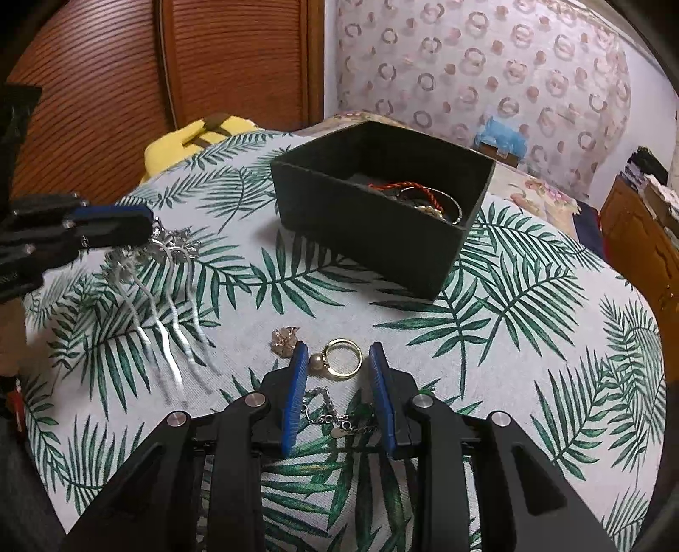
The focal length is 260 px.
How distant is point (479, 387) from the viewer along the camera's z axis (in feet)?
0.380

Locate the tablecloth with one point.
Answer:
(551, 339)

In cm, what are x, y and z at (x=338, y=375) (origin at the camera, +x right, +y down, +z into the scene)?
(0.0, 4.3, 12.2)

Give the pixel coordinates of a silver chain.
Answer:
(335, 418)

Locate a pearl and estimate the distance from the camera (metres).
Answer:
[339,358], 0.129 metres

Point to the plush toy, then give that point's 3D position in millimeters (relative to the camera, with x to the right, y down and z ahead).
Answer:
(191, 140), at (-387, -384, 528)

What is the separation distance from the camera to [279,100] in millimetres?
951

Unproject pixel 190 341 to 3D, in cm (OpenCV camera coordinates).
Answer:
(-8.6, 3.2, 13.3)

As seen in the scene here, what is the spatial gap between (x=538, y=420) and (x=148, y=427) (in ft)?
0.699

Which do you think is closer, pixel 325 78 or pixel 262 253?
pixel 262 253

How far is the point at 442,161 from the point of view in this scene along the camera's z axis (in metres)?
0.196

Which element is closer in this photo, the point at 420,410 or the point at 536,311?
the point at 420,410

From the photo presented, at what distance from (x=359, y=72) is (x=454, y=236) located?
2244 millimetres

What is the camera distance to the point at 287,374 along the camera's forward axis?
0.095 meters

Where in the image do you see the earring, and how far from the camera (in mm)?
(285, 339), 134 mm

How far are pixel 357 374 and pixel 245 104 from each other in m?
1.108

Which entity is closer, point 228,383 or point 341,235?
point 228,383

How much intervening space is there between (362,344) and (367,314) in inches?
0.74

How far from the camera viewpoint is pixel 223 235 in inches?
7.54

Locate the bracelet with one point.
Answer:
(403,189)

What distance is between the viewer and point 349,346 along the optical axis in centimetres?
13.4

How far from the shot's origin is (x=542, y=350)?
125mm

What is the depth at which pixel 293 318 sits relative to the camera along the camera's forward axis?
0.474 feet
